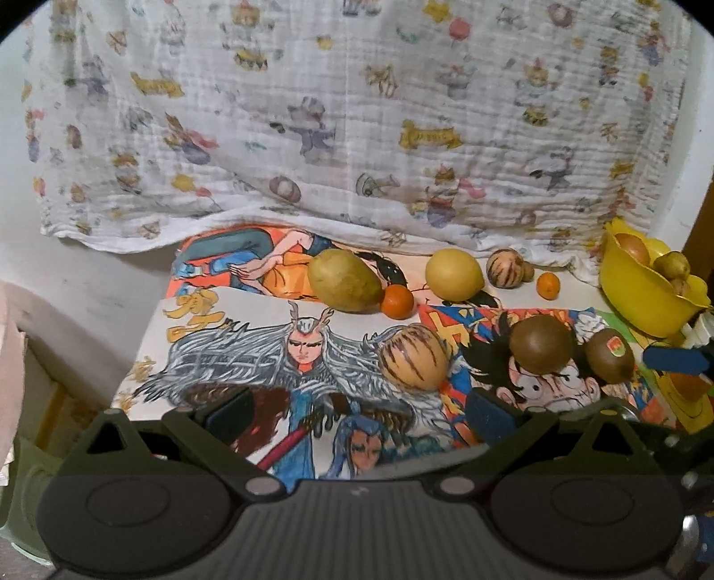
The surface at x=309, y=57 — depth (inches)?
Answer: About 9.8 inches.
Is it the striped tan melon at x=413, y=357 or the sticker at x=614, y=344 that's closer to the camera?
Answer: The striped tan melon.
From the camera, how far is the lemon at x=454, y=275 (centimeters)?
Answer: About 32.7 centimeters.
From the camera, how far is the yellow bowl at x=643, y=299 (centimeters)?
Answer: About 31.7 centimeters.
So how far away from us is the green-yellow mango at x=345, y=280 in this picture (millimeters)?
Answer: About 291 millimeters.
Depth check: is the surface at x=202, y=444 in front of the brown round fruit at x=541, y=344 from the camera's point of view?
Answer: Yes.
